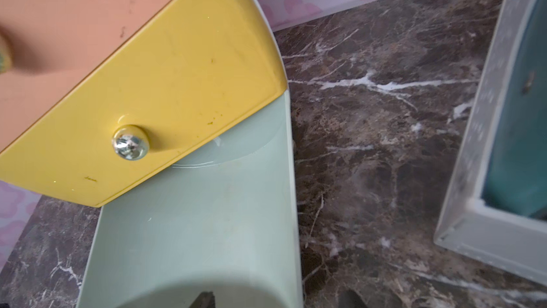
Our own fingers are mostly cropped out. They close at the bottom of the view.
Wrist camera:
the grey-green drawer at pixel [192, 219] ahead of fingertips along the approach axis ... 13.2 cm
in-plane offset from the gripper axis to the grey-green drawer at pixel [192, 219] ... 8.9 cm to the left / 5.5 cm down
